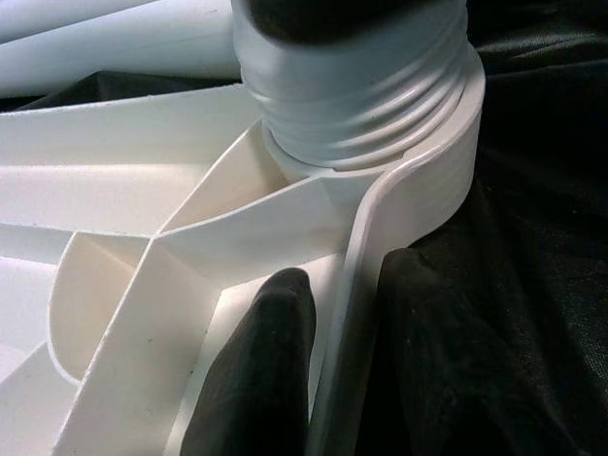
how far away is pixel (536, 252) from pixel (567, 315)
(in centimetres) around 1.7 cm
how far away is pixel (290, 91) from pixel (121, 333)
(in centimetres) around 8.2 cm
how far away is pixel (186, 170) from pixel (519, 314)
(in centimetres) around 14.5 cm
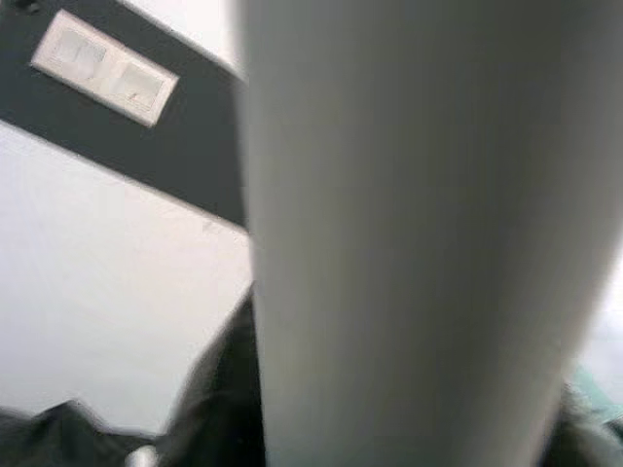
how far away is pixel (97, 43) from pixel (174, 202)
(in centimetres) around 22.2 cm
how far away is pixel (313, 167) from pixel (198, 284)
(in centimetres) around 57.7 cm
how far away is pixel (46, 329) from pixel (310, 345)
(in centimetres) around 56.0 cm
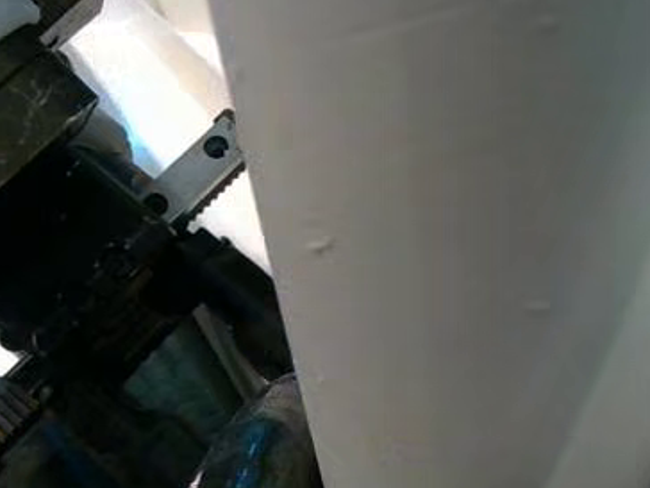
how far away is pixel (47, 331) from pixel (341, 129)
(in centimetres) around 9.5 cm
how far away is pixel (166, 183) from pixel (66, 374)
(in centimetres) around 3.9 cm
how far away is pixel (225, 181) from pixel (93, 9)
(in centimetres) around 4.0 cm
